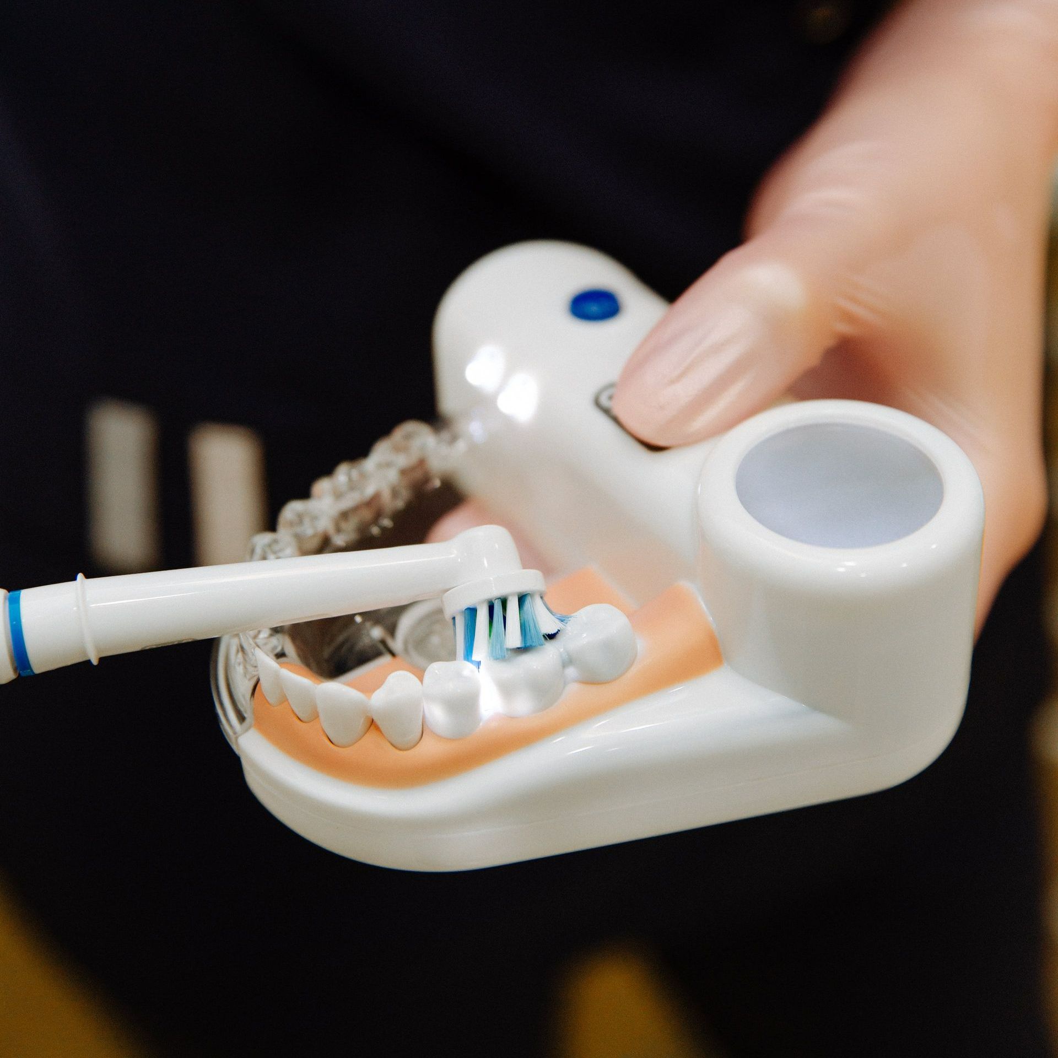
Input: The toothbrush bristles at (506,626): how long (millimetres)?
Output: 15
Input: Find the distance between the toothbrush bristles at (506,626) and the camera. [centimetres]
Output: 23.6
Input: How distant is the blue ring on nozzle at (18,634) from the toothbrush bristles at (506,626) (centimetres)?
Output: 6.4
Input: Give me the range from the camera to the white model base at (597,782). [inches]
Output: 9.3
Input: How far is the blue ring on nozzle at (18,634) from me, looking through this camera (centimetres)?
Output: 22.0
